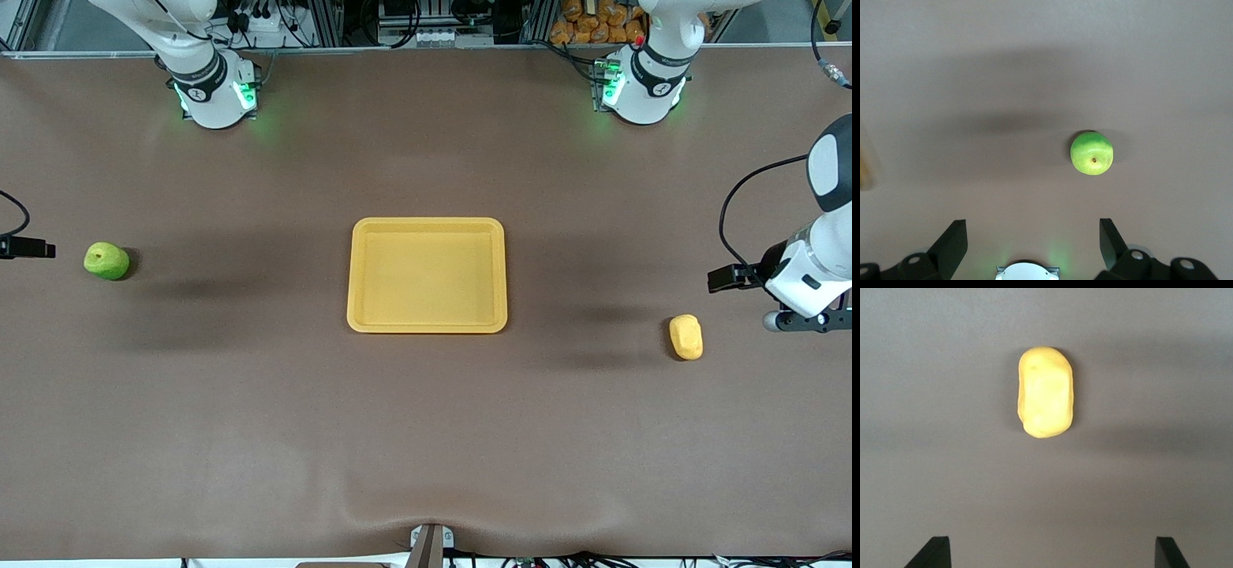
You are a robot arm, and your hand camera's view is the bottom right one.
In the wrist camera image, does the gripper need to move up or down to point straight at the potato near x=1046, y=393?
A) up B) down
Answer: A)
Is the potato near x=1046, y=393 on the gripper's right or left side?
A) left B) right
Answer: A)
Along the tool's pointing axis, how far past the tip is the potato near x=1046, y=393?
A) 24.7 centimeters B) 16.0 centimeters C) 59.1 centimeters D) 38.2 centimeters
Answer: B)
